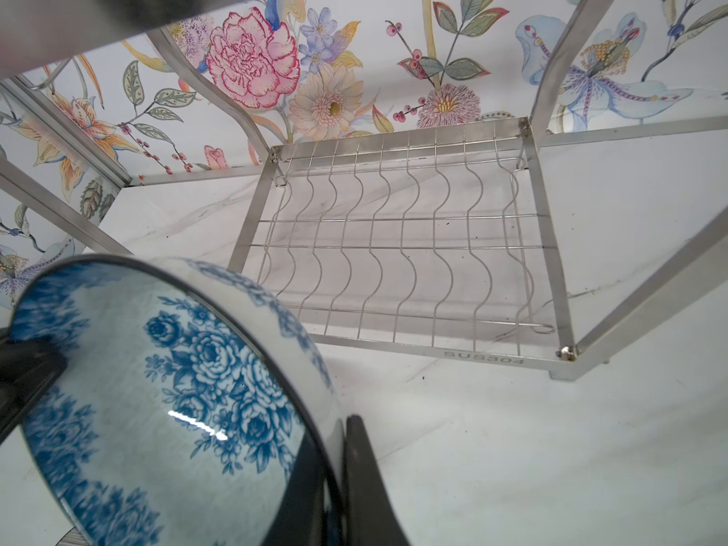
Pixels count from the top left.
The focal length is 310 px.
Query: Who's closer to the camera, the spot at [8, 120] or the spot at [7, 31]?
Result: the spot at [7, 31]
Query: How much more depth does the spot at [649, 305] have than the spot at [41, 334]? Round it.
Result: 4 inches
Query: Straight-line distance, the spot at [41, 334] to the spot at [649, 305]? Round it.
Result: 11 inches
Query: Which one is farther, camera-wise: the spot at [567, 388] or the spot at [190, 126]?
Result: the spot at [190, 126]
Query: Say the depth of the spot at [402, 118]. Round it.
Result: 20 inches
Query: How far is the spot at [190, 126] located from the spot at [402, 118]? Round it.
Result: 16 inches
